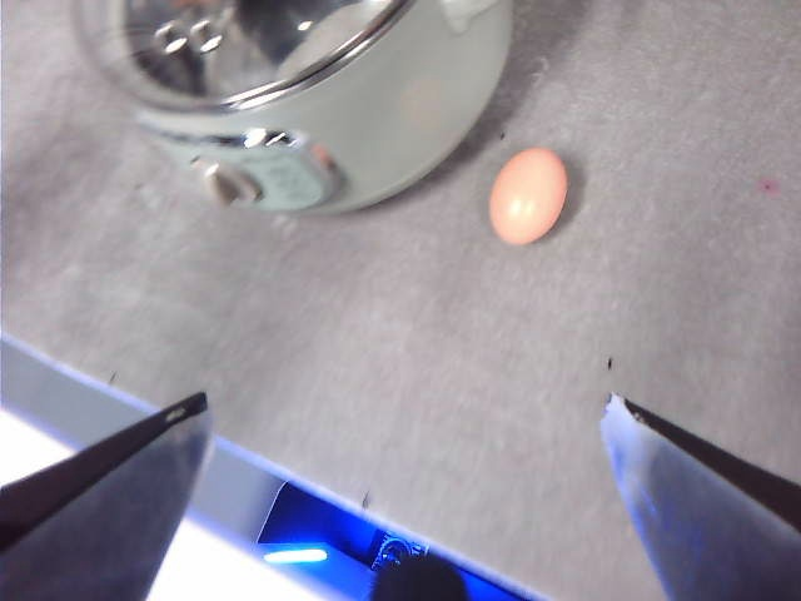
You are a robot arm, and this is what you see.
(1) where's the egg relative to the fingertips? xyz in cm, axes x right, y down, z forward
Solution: (6.8, -8.9, 18.8)
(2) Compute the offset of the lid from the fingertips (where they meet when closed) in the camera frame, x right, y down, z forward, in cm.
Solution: (-11.4, -14.7, 14.7)
